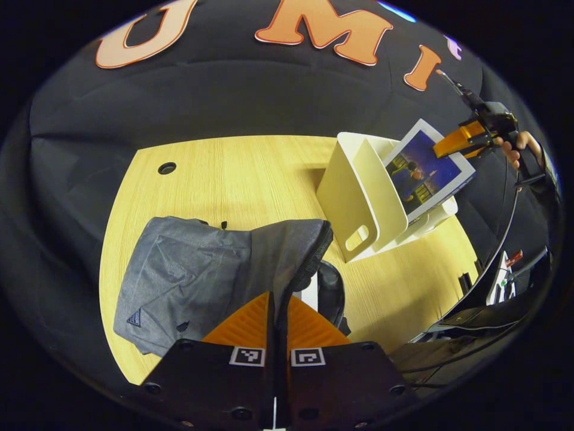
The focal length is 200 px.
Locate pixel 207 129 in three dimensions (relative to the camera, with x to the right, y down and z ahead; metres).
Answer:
(-0.260, -0.327, 0.538)

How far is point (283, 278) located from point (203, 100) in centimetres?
57.5

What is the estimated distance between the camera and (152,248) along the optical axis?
0.284 meters

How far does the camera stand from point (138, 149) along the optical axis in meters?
0.497

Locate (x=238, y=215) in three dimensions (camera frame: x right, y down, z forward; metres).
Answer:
(-0.112, -0.001, 0.435)

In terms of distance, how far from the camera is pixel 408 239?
469 millimetres

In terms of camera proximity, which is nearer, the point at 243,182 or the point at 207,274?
the point at 207,274

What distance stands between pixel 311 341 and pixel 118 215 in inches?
21.81

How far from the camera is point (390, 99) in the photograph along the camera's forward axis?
50.5 centimetres

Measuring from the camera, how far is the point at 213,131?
55.4 cm

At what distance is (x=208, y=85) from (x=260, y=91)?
15.4 centimetres

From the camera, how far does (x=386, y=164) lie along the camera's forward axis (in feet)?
1.295

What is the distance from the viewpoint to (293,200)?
49.2 centimetres

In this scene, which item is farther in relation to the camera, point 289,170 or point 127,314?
point 289,170

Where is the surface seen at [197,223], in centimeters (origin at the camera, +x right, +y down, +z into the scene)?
(-16.8, 1.7, 33.2)

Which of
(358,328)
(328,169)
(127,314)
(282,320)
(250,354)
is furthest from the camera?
(328,169)

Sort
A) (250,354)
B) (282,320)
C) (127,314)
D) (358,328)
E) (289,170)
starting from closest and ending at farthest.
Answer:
1. (250,354)
2. (282,320)
3. (127,314)
4. (358,328)
5. (289,170)

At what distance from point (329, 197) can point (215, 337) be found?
16.46 inches

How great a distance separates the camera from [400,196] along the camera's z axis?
0.361 metres

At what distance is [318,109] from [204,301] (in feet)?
2.267

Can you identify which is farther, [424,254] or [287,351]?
[424,254]

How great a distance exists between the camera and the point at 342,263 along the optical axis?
16.04 inches

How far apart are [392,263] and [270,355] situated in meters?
0.469
